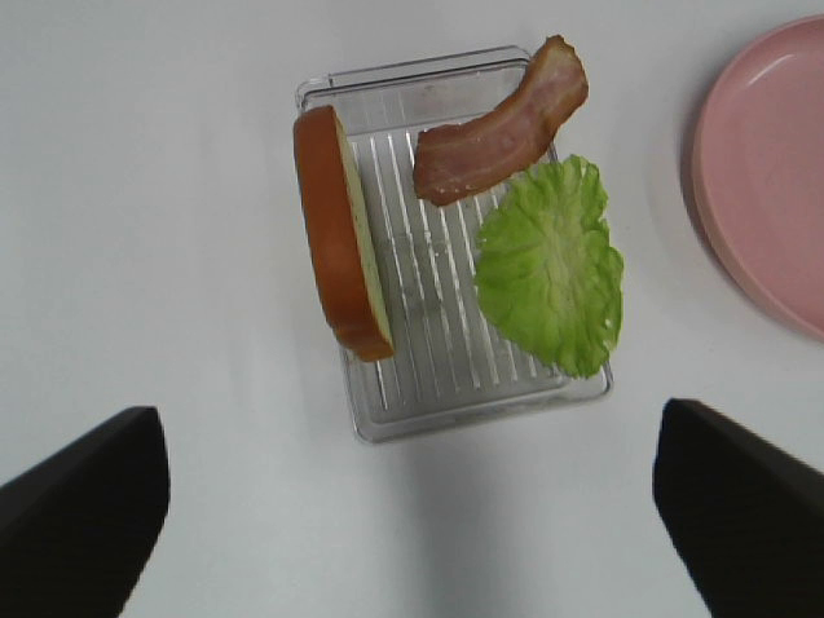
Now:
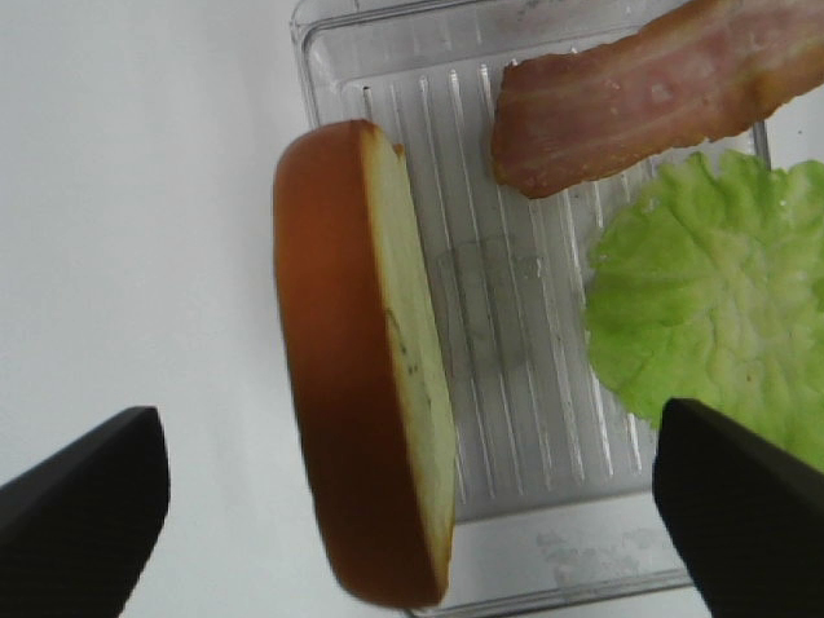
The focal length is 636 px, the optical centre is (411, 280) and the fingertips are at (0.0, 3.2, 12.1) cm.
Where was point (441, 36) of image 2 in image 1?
[381, 110]
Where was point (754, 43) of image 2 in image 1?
[542, 102]
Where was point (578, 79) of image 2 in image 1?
[463, 138]
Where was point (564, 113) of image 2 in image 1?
[455, 156]
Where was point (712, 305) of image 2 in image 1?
[545, 259]
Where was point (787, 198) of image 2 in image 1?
[565, 179]
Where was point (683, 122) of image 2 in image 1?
[520, 155]
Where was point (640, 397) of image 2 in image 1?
[512, 328]
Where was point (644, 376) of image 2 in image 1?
[513, 314]
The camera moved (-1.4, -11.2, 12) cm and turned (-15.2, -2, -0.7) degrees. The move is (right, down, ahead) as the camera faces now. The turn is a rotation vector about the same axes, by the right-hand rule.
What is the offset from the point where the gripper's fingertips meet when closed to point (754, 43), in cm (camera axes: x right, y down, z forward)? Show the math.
Same point in image 1: (542, 102)
Lens distortion: small
Without the rotation = (542, 102) rotated by (15.2, 2, 0.7) degrees = (587, -100)
Parallax in x = 587 - 754 = -167 px
Pixels from centre = 587 - 411 = 176 px
Depth = (focal length * move right - pixels from centre * move ahead) / parallax = (636 * (-1.4) - 176 * 12) / (-167) = (-890.4 - 2112) / (-167) = -3002.4 / (-167) = 18.0 cm
Right of the camera ~ 9.6 cm
Down from the camera ~ -6.6 cm
From the fingertips = (right, down, depth) - fingertips = (9.6, -6.6, 18.0) - (0.0, 3.2, 12.1) = (9.6, -9.8, 5.9) cm
If I closed now, would that point be between the fingertips? no
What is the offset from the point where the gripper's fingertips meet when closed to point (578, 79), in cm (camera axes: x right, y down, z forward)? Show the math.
Same point in image 1: (463, 138)
Lens distortion: small
Without the rotation = (463, 138) rotated by (15.2, 2, 0.7) degrees = (495, -55)
Parallax in y = -55 - 79 = -134 px
Pixels from centre = -55 - 280 = -335 px
Depth = (focal length * move down - pixels from centre * move ahead) / parallax = (636 * (-11.2) - (-335) * 12) / (-134) = (-7123.2 - (-4020)) / (-134) = -3103.2 / (-134) = 23.2 cm
Right of the camera = (x - centre x) * depth / focal length = (578 - 411) * 23.2 / 636 = 6.1 cm
Down from the camera = (y - centre y) * depth / focal length = (79 - 280) * 23.2 / 636 = -7.3 cm
From the fingertips = (right, down, depth) - fingertips = (6.1, -7.3, 23.2) - (0.0, 3.2, 12.1) = (6.1, -10.5, 11.1) cm
If I closed now, would that point be between the fingertips? no
